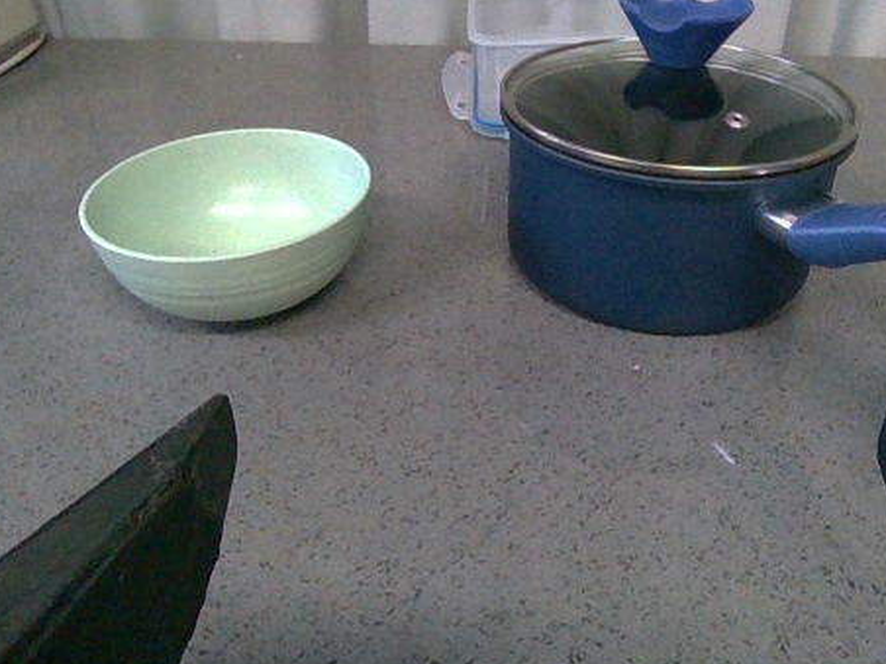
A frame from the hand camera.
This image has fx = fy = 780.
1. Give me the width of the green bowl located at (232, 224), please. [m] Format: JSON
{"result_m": 0.125}
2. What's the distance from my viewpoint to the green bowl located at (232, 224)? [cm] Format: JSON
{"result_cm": 43.3}
